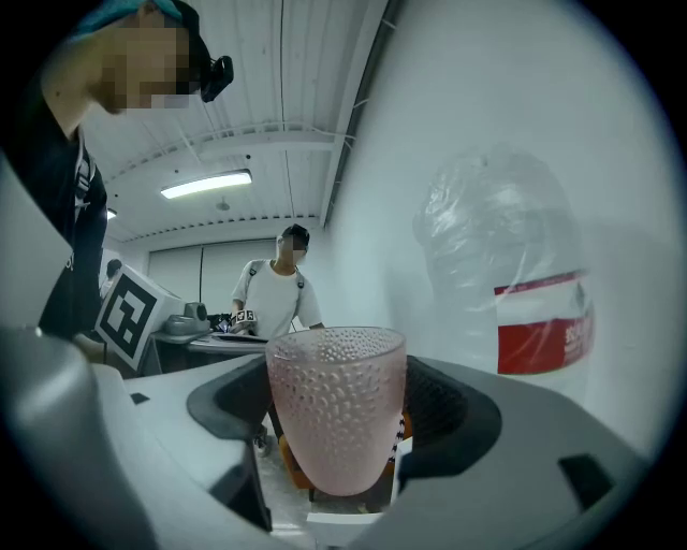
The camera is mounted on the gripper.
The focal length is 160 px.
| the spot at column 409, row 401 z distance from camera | 6.9 cm |
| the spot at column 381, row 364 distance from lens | 6.1 cm |
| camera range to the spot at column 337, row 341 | 10.2 cm |
